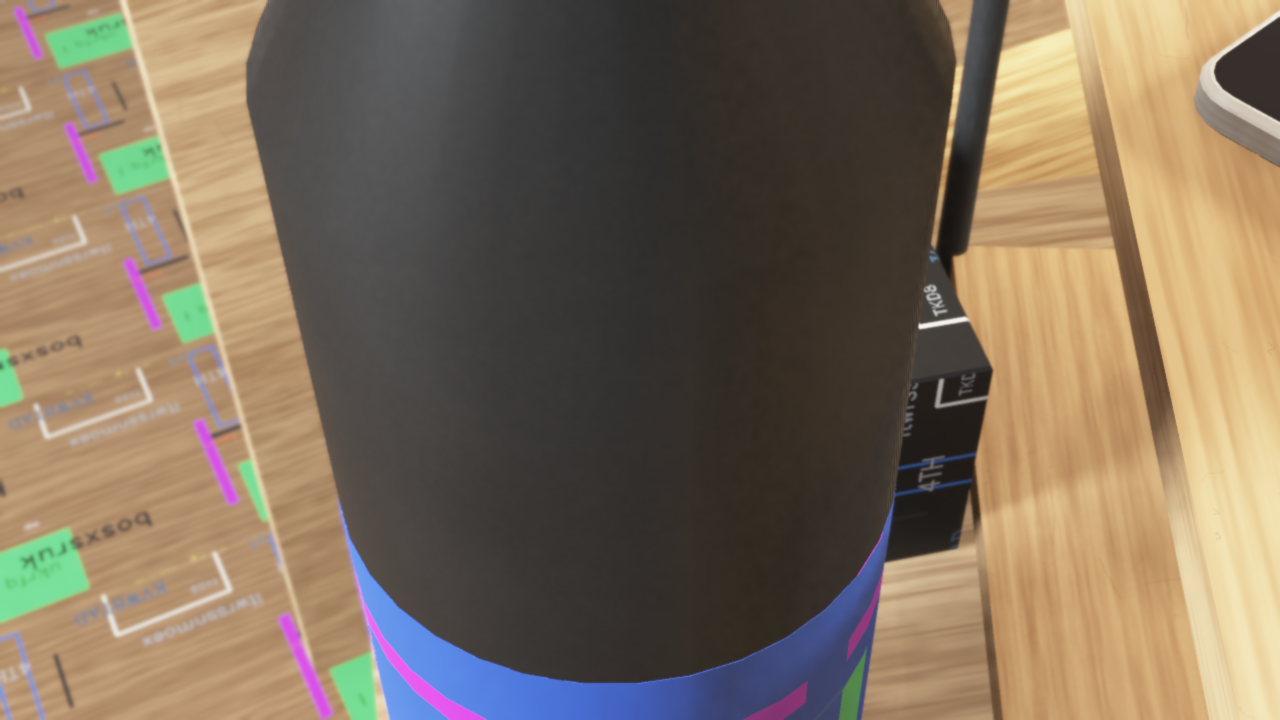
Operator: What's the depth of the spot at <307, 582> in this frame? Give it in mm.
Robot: I'd estimate 1088 mm.
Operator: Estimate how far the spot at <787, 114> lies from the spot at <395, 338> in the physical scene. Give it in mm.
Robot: ~53 mm
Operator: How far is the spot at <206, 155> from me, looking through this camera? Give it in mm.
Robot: Roughly 834 mm.
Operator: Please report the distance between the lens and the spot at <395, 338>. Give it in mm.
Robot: Its depth is about 199 mm.
